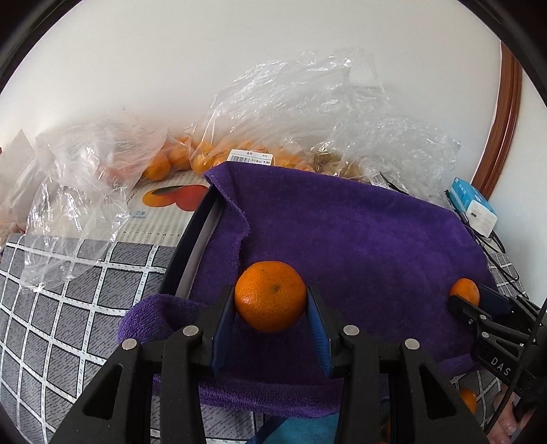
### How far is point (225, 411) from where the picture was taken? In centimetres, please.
8.6 centimetres

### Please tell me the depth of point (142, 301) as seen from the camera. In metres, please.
0.091 metres

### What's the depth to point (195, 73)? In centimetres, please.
23.9 centimetres

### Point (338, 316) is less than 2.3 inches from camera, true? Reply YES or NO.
NO

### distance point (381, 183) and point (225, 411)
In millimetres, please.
291 millimetres

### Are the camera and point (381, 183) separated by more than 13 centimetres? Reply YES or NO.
YES

